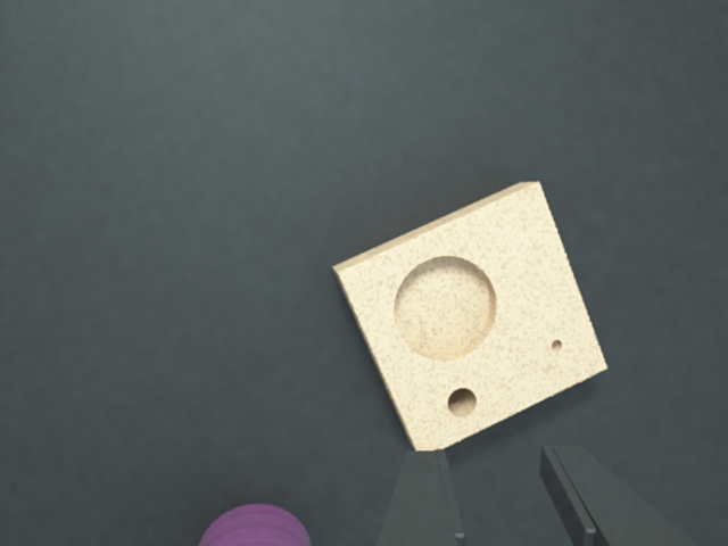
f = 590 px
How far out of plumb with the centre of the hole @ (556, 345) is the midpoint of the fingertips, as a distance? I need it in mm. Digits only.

65

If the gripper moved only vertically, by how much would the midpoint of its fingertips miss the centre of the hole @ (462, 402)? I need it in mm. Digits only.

34

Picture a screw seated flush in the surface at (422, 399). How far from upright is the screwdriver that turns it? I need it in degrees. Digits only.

0

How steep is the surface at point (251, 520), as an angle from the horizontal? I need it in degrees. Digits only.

87

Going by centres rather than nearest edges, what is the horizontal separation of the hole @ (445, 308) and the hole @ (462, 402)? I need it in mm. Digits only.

39

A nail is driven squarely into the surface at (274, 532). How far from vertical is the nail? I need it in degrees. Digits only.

88

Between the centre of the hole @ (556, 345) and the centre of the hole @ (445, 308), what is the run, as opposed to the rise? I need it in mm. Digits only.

50

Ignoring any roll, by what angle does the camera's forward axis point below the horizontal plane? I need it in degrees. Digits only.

79

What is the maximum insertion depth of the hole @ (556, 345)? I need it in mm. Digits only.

4

